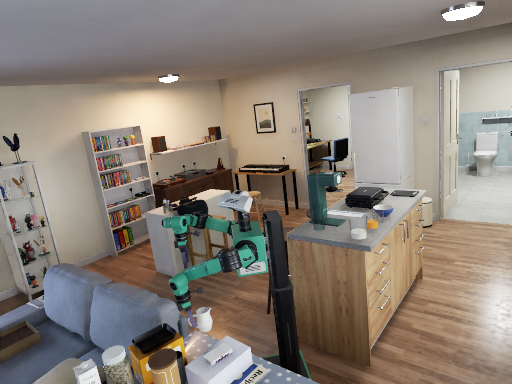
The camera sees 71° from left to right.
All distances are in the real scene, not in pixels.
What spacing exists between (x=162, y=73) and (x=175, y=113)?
4.341ft

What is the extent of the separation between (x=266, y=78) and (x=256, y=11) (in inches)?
157.07

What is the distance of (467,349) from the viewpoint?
2.532m

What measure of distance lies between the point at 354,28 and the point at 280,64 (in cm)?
234.0

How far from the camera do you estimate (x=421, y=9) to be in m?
2.694

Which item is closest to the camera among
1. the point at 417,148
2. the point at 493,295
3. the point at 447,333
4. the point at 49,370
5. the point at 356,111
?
the point at 49,370

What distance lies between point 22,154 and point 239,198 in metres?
3.665

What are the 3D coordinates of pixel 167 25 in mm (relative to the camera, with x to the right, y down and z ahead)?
(-557, -1047, 2245)

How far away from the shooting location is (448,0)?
2505 mm

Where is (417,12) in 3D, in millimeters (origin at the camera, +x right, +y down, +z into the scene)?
(1261, -1402, 2787)

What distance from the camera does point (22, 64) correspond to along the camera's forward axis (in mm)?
2931

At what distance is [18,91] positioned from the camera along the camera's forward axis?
419.1 centimetres

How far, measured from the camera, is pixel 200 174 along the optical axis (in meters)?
5.942

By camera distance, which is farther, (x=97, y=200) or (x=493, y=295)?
(x=97, y=200)

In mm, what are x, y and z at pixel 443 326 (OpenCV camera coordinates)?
(1472, 1056, 2801)

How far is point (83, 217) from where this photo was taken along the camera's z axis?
4.874 m

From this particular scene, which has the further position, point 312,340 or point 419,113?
point 419,113

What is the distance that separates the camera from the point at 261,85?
616.7 centimetres

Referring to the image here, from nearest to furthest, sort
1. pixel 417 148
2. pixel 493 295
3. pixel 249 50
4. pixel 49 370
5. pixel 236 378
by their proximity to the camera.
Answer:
pixel 236 378, pixel 49 370, pixel 493 295, pixel 249 50, pixel 417 148

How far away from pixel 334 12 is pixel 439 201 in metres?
3.457

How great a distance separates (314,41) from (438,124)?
218.0 cm

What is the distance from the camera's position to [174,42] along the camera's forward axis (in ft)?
9.170

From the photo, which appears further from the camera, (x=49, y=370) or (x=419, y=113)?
(x=419, y=113)
